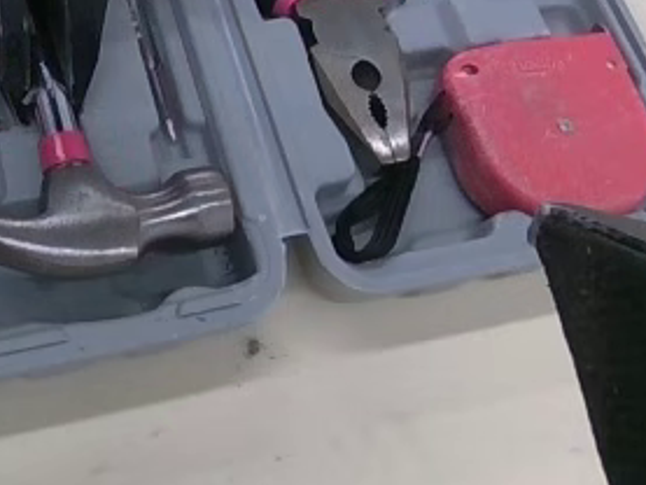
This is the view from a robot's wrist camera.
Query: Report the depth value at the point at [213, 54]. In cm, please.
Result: ~24.1 centimetres
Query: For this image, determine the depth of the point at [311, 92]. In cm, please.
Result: ~24.9 centimetres
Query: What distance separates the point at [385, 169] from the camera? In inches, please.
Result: ~10.0 inches
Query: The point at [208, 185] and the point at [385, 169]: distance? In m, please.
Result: ~0.053 metres
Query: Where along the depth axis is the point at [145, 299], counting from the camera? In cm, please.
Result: ~21.9 centimetres
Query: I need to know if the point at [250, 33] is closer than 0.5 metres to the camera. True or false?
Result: true
